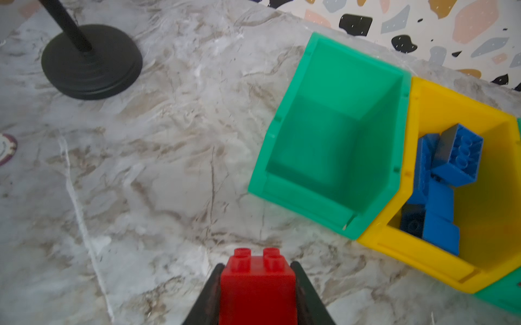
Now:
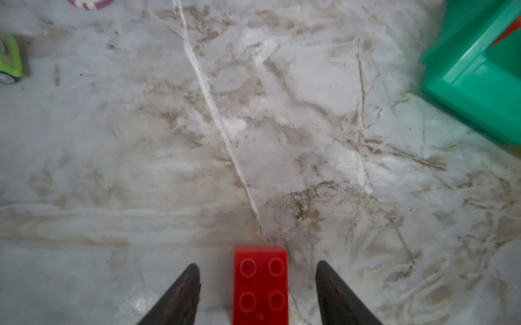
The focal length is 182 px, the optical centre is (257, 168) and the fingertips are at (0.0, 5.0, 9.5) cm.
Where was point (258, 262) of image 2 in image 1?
out of view
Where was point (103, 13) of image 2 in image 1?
[3, 169]
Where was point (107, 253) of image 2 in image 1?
out of view
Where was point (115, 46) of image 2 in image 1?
[9, 194]
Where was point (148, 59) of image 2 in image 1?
[34, 200]
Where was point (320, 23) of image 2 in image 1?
[182, 141]
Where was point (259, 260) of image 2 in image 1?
out of view
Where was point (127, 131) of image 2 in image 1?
[9, 265]
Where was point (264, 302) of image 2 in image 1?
out of view
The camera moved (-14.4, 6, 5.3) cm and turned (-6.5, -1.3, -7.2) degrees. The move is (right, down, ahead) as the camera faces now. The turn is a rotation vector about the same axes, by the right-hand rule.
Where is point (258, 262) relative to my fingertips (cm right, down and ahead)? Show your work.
Same point in image 1: out of view, so can't triangulate
Depth by eye: about 10.6 cm
Right of the camera: about 0.1 cm
Down from the camera: about 5.1 cm
Offset = (right, down, depth) - fingertips = (0.1, 5.1, 10.6) - (0.0, 5.0, 9.5) = (0.1, 0.1, 1.1) cm
Would closing now pinch that exact spot? maybe
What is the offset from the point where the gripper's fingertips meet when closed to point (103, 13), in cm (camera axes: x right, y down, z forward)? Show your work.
Same point in image 1: (3, 169)
Lens distortion: small, but non-square pixels can throw off triangulation
Depth by eye: about 14.7 cm
Right of the camera: about -12.4 cm
Down from the camera: about -11.8 cm
Offset = (right, down, depth) - fingertips = (-12.4, -11.8, 14.7) - (0.0, 5.0, 9.5) = (-12.4, -16.8, 5.2) cm
Would closing now pinch that exact spot? no
